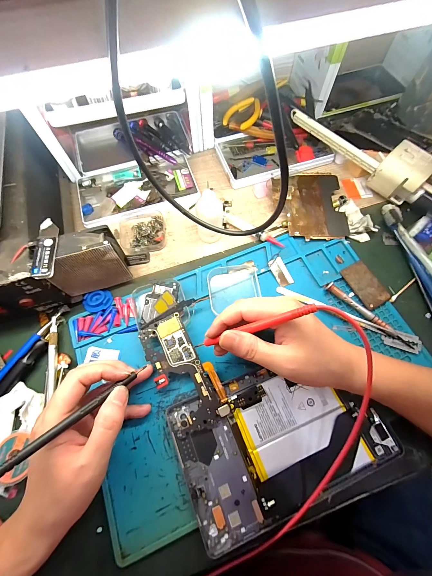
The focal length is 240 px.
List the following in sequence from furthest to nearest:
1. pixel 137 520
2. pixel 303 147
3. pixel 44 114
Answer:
pixel 303 147 → pixel 44 114 → pixel 137 520

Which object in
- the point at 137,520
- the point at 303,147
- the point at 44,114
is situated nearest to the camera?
the point at 137,520

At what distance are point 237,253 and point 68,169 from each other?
28.5cm

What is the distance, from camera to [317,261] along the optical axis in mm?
331

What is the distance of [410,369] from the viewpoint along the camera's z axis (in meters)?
0.218

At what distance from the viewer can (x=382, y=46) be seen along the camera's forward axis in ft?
1.516

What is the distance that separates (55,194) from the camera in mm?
358

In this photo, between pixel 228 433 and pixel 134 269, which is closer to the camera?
pixel 228 433

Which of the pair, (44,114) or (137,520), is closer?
(137,520)

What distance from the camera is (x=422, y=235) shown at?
1.075ft

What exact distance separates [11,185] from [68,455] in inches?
11.34

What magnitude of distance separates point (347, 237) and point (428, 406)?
0.719 feet

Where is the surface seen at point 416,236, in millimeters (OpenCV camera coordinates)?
(272, -70, 330)

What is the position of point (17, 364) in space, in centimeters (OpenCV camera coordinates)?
(-22.4, 8.6, 27.5)

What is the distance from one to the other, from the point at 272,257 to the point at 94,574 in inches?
14.46

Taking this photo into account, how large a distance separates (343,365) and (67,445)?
236 mm

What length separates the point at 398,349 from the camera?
0.931ft

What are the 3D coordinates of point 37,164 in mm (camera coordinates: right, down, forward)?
(-247, -170, 337)

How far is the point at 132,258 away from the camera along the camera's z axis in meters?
0.335

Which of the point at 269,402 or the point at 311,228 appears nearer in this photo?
the point at 269,402

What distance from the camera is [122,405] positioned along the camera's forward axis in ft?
0.709

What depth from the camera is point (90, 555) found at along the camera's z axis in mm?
221

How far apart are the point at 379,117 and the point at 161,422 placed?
593 mm
